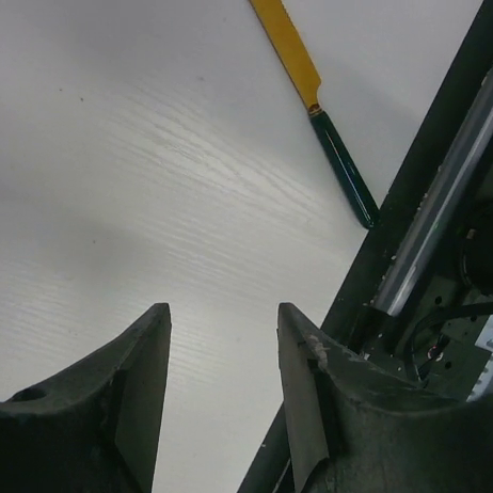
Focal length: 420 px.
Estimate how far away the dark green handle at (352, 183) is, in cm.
26.0
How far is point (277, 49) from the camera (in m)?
0.222
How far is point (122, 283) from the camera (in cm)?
23.1
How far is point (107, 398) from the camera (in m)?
0.072
